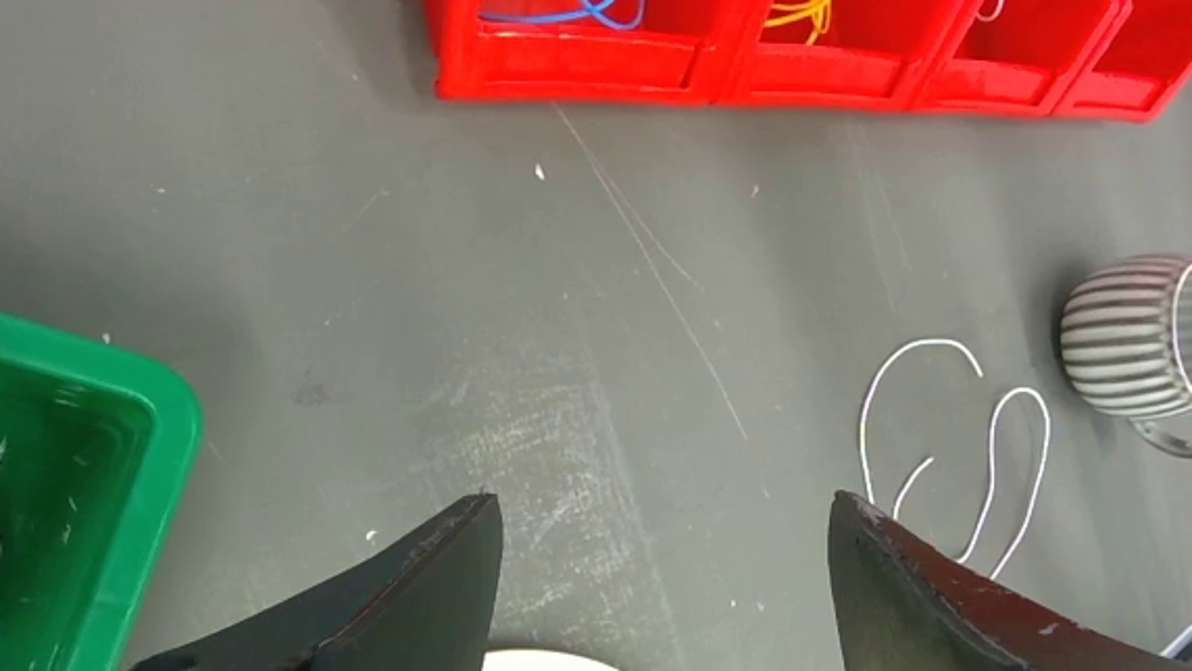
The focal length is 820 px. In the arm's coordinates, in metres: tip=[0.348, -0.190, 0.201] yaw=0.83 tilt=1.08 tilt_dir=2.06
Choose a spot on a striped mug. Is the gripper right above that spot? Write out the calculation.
Striped mug: pixel (1155, 336)
Going straight down, the gripper lands at: (412, 507)
Offset right in the image ~ 0.393 m
Offset up in the image ~ 0.091 m
Image right, in the arm's axes = (cos(yaw), sin(yaw)) = (cos(0.83), sin(0.83)) = (0.675, 0.738)
Image up, in the arm's axes = (-sin(yaw), cos(yaw)) = (-0.738, 0.675)
Move = offset right * image right + offset up * image up = 0.393 * (0.675, 0.738) + 0.091 * (-0.738, 0.675) = (0.198, 0.351) m
New position = tip + move = (0.348, -0.190) + (0.198, 0.351) = (0.546, 0.161) m
Length of the move = sqrt(0.198**2 + 0.351**2) = 0.403 m
Lined up (within 0.02 m)? 0.403 >= 0.02, so no
